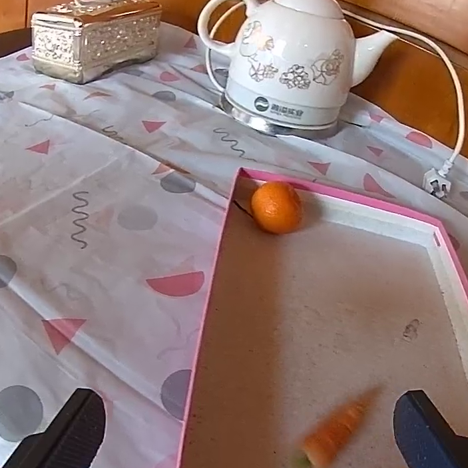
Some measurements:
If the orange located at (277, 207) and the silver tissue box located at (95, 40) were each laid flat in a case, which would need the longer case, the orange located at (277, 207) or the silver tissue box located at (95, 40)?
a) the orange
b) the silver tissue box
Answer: b
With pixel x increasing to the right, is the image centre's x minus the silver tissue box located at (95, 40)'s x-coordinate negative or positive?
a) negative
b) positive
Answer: b
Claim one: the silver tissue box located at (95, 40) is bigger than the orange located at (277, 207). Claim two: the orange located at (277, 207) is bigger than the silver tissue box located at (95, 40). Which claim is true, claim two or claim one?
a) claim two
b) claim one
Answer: b
